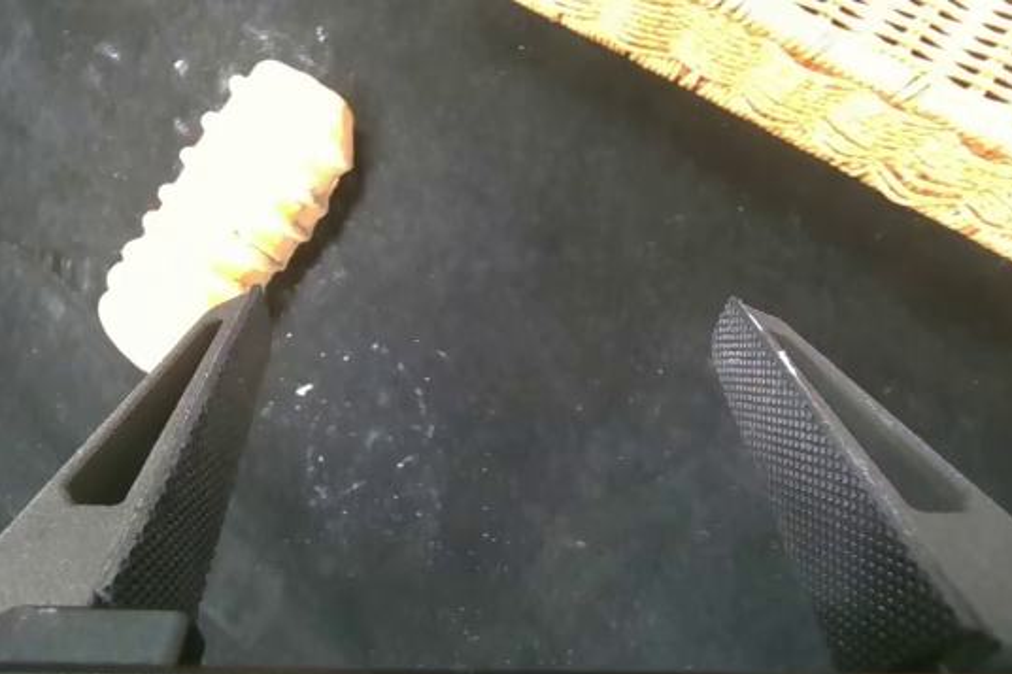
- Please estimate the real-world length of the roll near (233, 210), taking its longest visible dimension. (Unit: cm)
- 15.1 centimetres
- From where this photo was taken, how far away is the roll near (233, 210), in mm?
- 263 millimetres
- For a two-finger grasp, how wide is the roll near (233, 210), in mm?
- 67 millimetres
